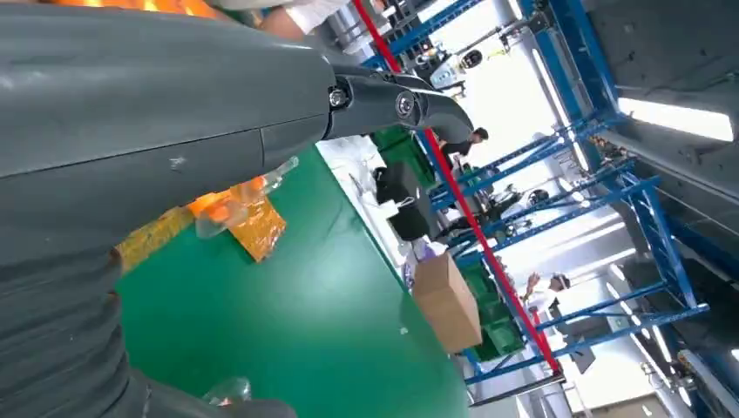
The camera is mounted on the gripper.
Can you measure point x=311, y=155 to point x=195, y=210?
(A) 187mm
(B) 411mm
(C) 39mm
(D) 85mm
(B) 411mm
Work out how far point x=195, y=210 is from the camera's viewpoint.
(A) 212mm
(B) 459mm
(B) 459mm
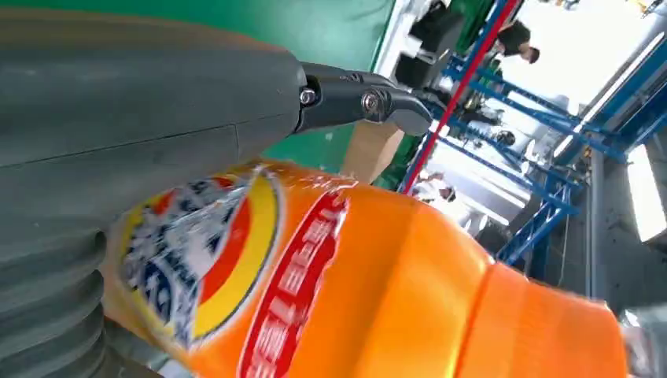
Work out how far point x=317, y=54 is from the camera's viewpoint.
(A) 583mm
(B) 416mm
(A) 583mm
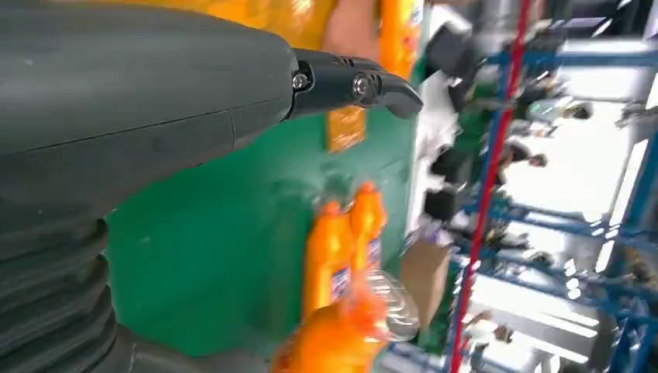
Work out how far point x=116, y=227 is from the camera's viewpoint.
(A) 267mm
(B) 175mm
(A) 267mm
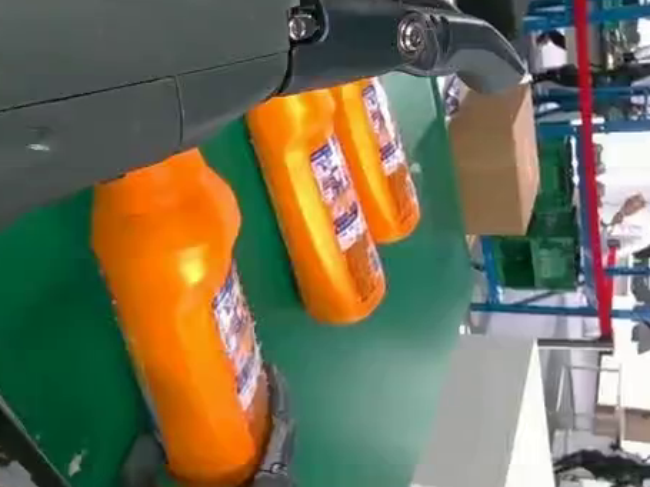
Work out how far point x=127, y=452 is from the camera's viewpoint.
(A) 205mm
(B) 100mm
(C) 420mm
(D) 49mm
(C) 420mm
